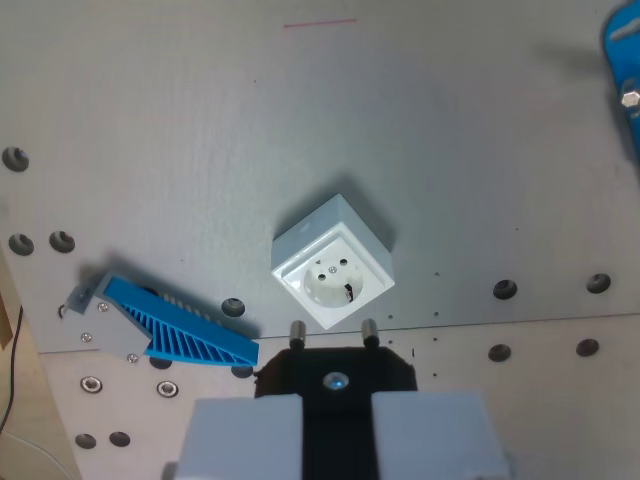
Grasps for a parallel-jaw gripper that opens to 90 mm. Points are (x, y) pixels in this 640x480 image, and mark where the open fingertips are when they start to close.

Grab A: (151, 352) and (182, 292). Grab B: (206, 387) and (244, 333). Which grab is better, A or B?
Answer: A

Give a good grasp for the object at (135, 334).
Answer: [[146, 362], [185, 279]]

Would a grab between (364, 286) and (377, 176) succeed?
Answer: No

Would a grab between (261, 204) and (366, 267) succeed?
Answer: No

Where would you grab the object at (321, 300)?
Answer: [[268, 267], [372, 218]]

